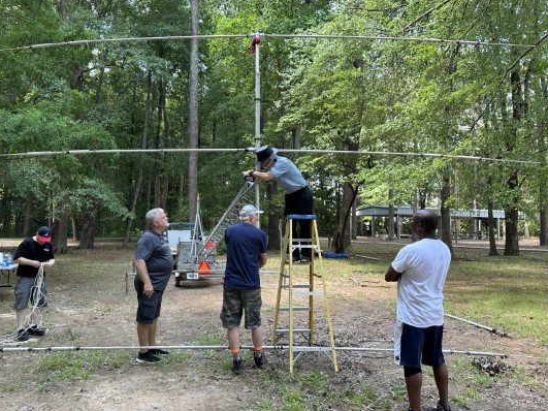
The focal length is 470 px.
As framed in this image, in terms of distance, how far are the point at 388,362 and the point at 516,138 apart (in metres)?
8.18

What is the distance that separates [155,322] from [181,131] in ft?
97.8

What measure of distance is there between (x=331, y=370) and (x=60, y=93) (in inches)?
411

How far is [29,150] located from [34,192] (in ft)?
24.4

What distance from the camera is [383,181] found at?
1448cm

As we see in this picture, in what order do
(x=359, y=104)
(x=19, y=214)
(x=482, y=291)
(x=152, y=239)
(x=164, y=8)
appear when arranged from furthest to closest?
(x=19, y=214)
(x=164, y=8)
(x=359, y=104)
(x=482, y=291)
(x=152, y=239)

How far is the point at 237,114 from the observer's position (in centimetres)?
2597

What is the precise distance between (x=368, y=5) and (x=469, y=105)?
11.0 ft

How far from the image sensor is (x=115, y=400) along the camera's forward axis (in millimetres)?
4401

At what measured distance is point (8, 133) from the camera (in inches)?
372

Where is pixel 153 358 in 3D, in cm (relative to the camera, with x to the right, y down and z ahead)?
(-145, 183, 559)

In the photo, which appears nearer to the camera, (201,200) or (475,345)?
(475,345)

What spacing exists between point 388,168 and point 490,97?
4.15 m

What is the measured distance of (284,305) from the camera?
33.5ft

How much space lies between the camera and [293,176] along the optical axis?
5395 mm

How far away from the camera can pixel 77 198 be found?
60.5ft

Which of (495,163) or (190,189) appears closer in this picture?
(495,163)

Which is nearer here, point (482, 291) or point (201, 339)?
point (201, 339)

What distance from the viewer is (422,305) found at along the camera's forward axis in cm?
393

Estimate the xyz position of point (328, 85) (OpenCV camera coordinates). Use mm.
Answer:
(1968, -4347, 16879)

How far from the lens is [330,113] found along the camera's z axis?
1846 cm

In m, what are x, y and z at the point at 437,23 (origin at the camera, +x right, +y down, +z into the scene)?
(3.29, -3.69, 9.52)

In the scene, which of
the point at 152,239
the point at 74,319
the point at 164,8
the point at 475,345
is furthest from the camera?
the point at 164,8
